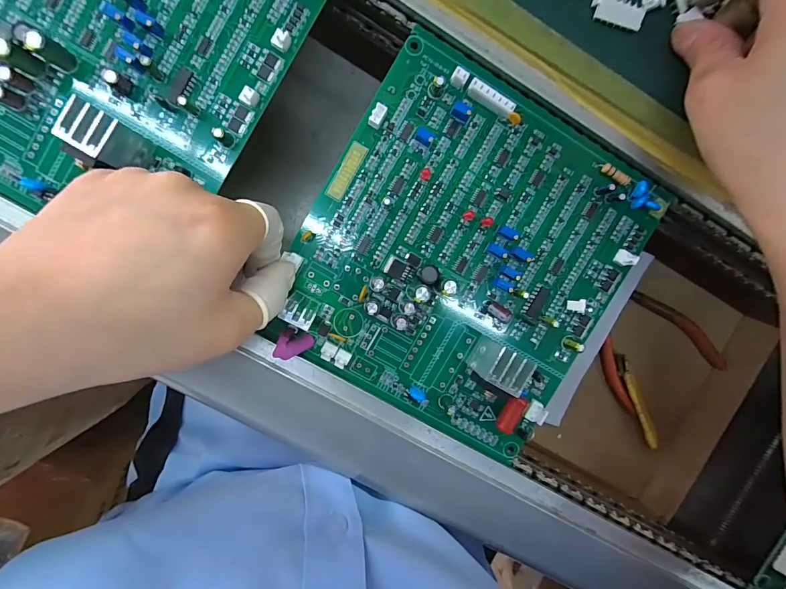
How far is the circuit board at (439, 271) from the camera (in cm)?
22.3
